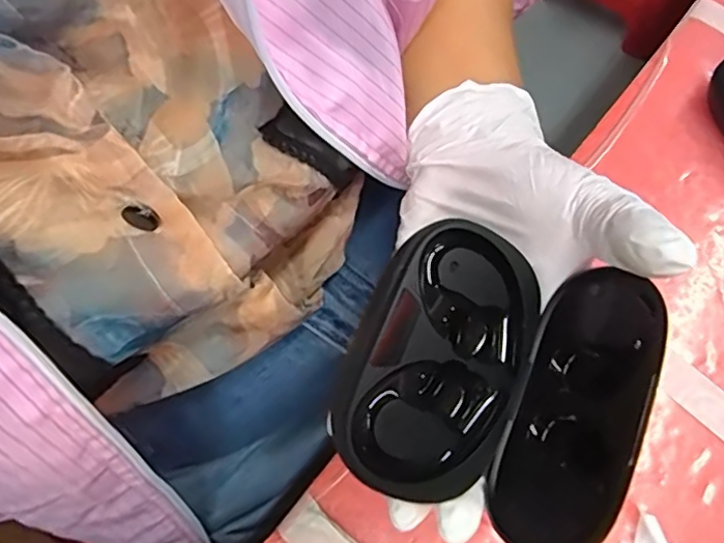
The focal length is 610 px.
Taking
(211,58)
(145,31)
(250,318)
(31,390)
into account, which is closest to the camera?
(145,31)

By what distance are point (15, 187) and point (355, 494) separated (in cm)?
17.9

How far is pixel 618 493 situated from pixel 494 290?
7.1 centimetres

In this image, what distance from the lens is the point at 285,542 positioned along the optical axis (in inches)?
10.95

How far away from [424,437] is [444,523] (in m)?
0.028

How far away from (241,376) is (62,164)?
18.5 cm

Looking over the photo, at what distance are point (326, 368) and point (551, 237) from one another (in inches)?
7.58

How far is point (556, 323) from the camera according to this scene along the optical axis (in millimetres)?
205

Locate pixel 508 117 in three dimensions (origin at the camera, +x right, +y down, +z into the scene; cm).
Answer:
(6.2, -6.6, 24.9)

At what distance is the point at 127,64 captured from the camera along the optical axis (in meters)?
0.185

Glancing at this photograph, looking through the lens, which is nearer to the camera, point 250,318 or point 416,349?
point 416,349

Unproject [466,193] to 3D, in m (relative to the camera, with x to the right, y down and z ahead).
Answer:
(0.040, -0.030, 0.227)

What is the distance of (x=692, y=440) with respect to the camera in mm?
262

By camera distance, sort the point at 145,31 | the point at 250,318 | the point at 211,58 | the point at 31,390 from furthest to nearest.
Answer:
the point at 250,318
the point at 31,390
the point at 211,58
the point at 145,31

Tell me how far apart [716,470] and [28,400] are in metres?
0.272

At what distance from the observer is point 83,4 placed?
0.167 metres

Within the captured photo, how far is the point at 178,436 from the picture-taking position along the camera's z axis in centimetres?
36.3

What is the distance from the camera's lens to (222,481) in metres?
0.412

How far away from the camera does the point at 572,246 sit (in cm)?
20.3

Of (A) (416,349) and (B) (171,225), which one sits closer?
(A) (416,349)

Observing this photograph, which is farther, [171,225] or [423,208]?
[423,208]

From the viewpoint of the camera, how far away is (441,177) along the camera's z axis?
0.782ft

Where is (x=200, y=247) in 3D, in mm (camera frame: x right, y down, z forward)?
(-51, -9, 213)
